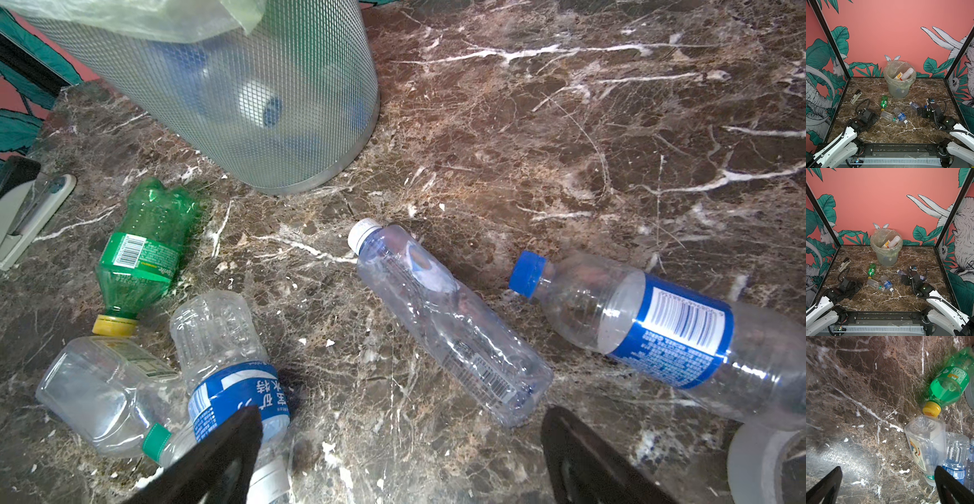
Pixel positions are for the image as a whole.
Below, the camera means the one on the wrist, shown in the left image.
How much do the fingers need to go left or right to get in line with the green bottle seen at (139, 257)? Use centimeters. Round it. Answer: Left by 26 cm
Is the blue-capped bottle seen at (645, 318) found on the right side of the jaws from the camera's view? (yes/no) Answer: Yes
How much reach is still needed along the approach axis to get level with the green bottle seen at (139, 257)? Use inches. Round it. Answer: 8 in
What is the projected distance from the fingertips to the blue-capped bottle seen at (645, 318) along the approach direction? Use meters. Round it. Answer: 0.07 m
